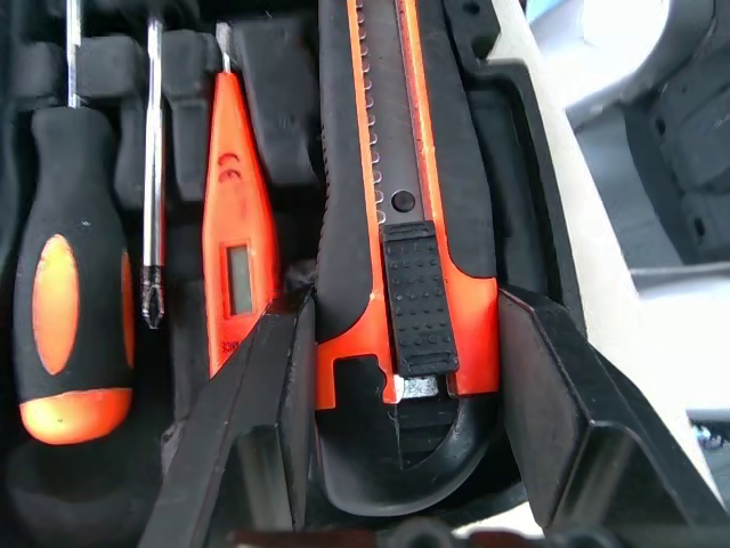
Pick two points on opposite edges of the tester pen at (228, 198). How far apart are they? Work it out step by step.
True size ≈ 1.5 cm
Edges: (205, 200), (267, 196)
Apparent size = √((267 - 205)² + (200 - 196)²) = 62 px
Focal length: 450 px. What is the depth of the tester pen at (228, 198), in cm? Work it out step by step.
Depth = focal length · true size / apparent size = 450 · 1.5 / 62 = 10.9 cm
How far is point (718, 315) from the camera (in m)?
0.270
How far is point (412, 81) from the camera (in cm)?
11.4
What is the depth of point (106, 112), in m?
0.121
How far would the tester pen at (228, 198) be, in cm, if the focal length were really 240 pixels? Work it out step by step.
Depth = focal length · true size / apparent size = 240 · 1.5 / 62 = 5.8 cm
